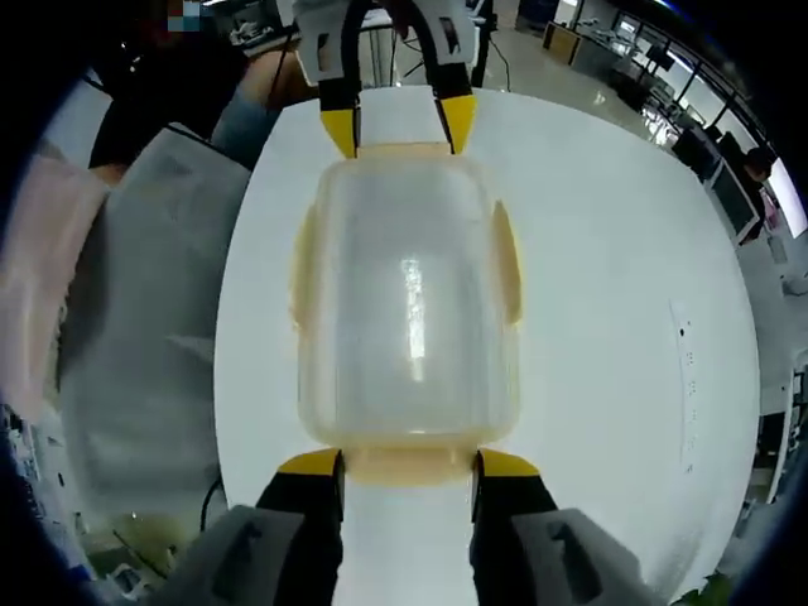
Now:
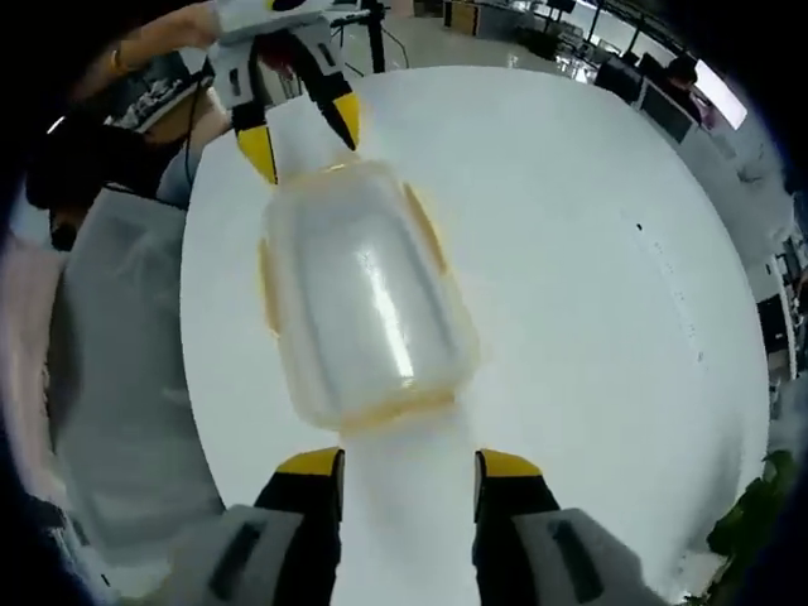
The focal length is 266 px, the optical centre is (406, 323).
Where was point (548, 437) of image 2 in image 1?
hidden
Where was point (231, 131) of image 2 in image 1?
[316, 101]
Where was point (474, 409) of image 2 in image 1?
hidden
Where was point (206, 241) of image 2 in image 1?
[266, 216]
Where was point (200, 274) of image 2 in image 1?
[252, 250]
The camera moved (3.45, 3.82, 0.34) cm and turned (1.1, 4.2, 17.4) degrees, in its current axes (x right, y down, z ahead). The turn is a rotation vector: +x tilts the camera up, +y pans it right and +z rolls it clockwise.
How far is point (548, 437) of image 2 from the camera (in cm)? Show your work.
Same point in image 1: hidden, so can't triangulate
Depth ≈ 18.8 cm
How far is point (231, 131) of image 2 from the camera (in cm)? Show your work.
Same point in image 1: (316, 101)
Lens distortion: too large to triangulate
Depth ≈ 32.7 cm
